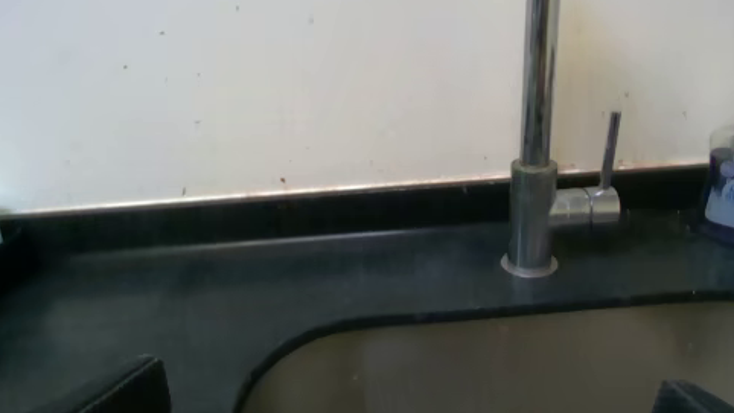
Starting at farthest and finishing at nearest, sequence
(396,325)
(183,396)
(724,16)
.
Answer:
(724,16) → (396,325) → (183,396)

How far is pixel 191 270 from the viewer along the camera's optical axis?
0.486 meters

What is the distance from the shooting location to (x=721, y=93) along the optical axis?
1.535ft

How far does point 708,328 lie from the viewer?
0.391 meters

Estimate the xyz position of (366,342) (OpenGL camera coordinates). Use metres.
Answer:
(0.000, -0.108, -0.394)

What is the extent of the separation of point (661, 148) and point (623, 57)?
0.107 meters

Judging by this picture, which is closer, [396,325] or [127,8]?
[396,325]

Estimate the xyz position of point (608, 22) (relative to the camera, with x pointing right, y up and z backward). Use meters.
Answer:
(0.223, 0.170, -0.445)

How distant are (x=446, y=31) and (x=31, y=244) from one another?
0.450 metres

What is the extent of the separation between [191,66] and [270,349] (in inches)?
10.41

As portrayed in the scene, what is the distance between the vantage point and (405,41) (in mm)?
453

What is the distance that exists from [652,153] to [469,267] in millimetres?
235

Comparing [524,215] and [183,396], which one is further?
[524,215]

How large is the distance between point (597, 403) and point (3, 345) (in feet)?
1.615

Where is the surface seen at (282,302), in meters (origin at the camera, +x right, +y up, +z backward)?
(-0.070, -0.080, -0.422)

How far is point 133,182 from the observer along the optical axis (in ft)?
1.666

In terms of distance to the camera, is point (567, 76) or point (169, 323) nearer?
point (169, 323)

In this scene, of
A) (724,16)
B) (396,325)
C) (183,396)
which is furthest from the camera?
(724,16)

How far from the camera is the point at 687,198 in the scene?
1.631 feet

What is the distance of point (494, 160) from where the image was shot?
49.2 centimetres

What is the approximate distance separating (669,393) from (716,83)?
1.641 feet

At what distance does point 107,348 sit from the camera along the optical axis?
0.395 metres

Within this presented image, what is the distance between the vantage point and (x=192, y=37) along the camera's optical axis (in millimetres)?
455
